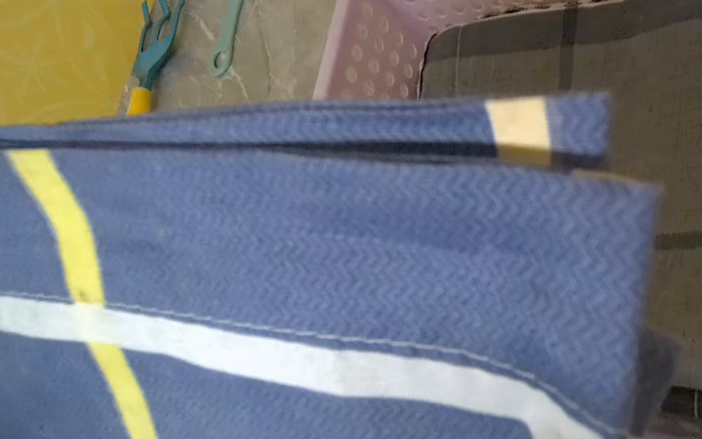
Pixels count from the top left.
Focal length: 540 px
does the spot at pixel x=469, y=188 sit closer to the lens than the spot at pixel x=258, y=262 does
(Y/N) Y
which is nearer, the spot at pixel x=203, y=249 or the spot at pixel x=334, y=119 spot at pixel x=334, y=119
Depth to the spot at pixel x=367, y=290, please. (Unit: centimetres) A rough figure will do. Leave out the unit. 9
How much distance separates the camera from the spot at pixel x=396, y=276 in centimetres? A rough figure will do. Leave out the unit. 9
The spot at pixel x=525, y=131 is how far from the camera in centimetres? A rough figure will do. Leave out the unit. 7
